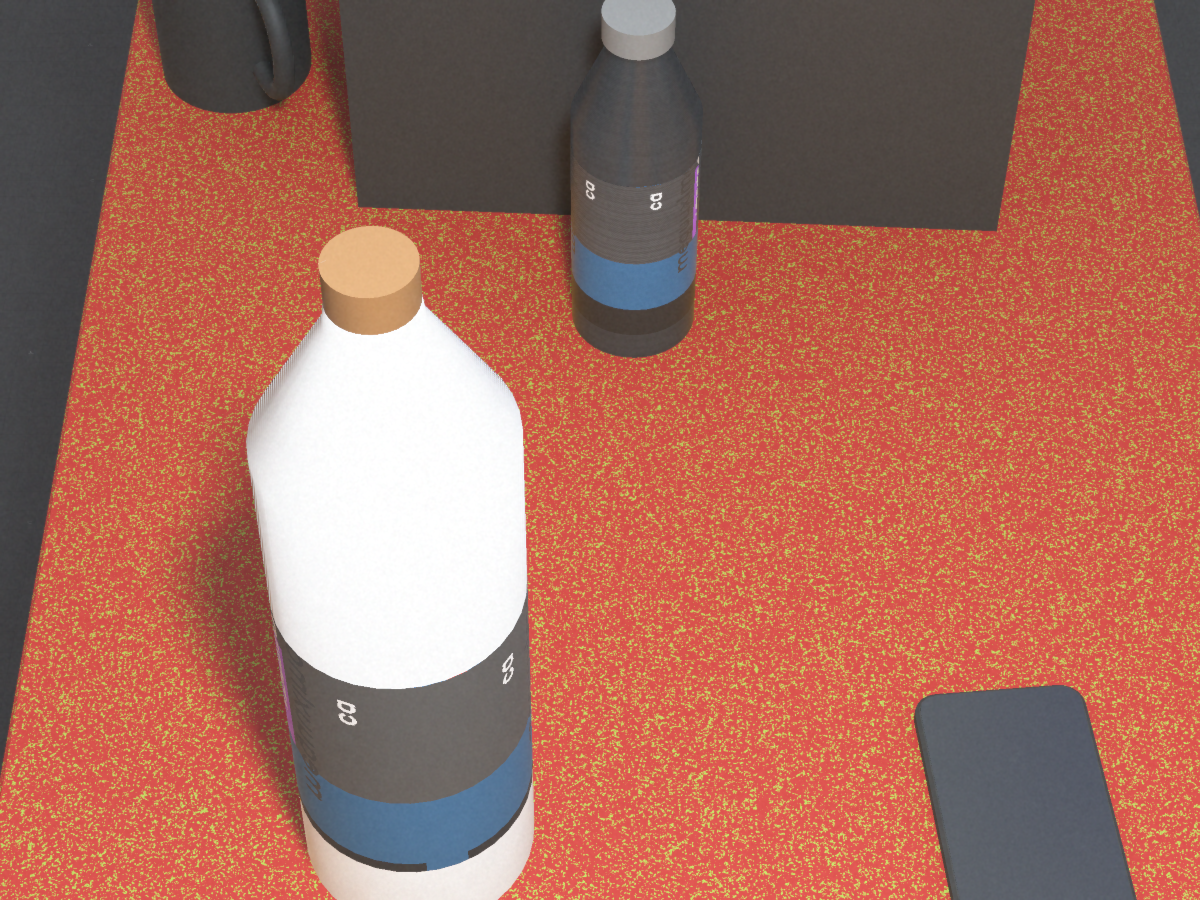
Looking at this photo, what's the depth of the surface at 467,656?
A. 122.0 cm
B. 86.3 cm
B
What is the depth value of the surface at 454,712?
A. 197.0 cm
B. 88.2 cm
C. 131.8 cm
B
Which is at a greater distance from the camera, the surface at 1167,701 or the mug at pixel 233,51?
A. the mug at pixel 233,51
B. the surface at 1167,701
A
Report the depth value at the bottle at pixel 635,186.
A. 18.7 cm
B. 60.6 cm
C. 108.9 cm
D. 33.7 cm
C
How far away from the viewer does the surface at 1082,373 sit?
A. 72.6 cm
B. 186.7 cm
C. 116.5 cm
C
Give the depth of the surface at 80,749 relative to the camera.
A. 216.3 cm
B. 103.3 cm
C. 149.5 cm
B
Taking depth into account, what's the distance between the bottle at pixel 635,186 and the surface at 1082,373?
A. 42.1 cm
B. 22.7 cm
B
